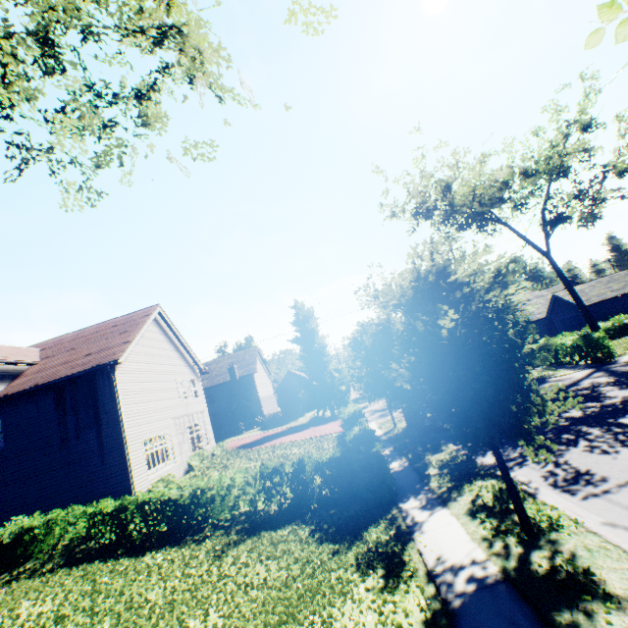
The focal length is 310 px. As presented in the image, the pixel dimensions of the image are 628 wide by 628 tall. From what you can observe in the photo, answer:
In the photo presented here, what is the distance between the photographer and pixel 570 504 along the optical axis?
7.02 m

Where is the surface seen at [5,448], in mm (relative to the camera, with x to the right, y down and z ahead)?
(-15495, 6774, 15766)

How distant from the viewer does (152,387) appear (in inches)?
747

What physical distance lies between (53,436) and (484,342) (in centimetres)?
1981

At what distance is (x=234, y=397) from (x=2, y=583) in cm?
3332

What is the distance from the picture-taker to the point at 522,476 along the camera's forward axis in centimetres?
897

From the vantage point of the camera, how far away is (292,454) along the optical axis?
19.7 meters

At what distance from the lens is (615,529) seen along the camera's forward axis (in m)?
5.88

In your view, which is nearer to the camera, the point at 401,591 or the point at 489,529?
the point at 401,591

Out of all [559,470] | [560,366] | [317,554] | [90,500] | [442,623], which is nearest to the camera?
[442,623]

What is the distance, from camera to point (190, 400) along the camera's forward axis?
23.2 meters

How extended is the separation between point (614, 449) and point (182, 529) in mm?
13555

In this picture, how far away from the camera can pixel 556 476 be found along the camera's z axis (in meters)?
8.38

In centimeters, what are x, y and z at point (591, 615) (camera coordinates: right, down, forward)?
(381, 414, 431)

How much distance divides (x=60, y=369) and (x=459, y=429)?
19.7 meters

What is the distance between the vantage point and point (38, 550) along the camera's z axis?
10.8 metres

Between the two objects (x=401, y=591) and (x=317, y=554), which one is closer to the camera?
(x=401, y=591)

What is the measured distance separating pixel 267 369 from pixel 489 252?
4915cm

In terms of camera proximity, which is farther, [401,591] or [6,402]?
[6,402]

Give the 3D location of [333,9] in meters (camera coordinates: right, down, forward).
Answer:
(0.27, -4.28, 4.41)

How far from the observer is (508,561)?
227 inches

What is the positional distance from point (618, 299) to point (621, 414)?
2907 cm

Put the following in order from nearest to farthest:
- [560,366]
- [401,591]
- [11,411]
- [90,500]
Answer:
[401,591], [90,500], [11,411], [560,366]
